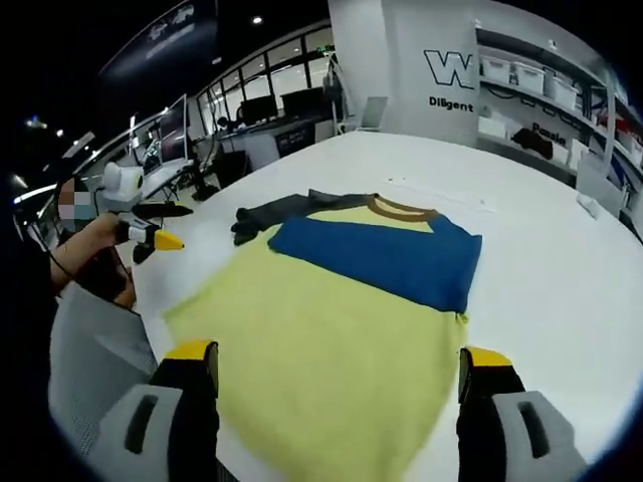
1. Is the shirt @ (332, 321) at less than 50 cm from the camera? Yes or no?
Yes.
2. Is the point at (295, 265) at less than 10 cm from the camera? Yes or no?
No.
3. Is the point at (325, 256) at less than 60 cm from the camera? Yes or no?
Yes.
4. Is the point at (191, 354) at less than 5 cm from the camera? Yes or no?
No.
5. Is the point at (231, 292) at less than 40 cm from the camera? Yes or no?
Yes.
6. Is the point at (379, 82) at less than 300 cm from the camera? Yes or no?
Yes.
